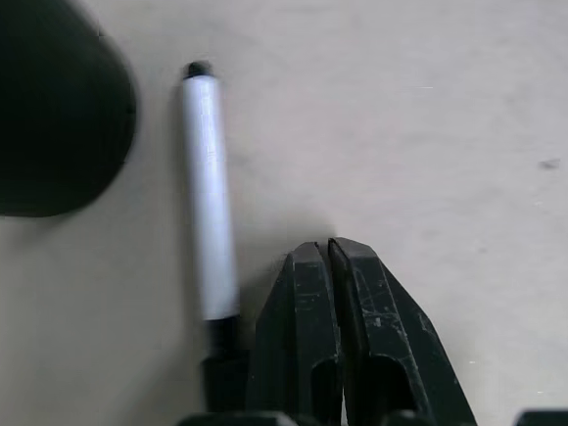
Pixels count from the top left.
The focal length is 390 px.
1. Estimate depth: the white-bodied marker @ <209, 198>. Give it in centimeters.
10.1 cm
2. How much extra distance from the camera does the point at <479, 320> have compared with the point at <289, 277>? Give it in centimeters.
2.1 cm
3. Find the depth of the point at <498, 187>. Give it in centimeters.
10.3 cm
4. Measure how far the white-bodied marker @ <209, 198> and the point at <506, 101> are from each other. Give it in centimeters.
8.5 cm
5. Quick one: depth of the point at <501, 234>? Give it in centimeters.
10.2 cm
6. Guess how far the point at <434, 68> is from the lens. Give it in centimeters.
10.7 cm
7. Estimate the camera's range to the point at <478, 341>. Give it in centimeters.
10.1 cm
